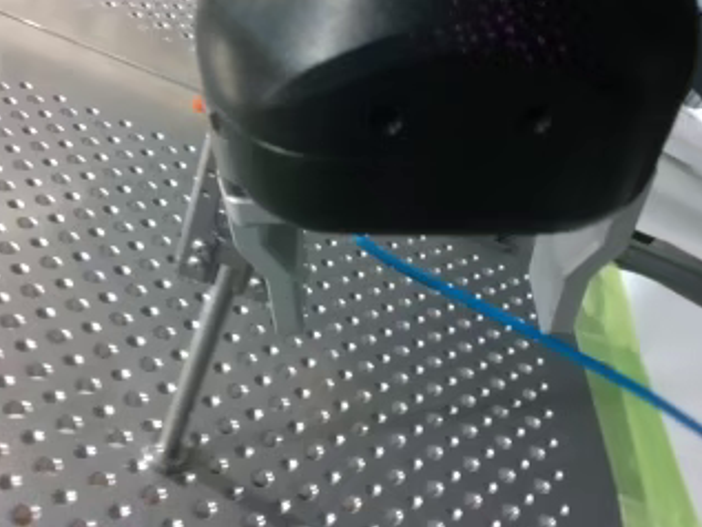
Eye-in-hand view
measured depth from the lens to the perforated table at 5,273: 12.3 in
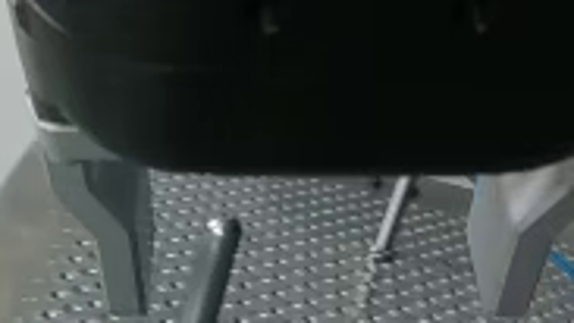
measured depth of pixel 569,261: 28.4 in
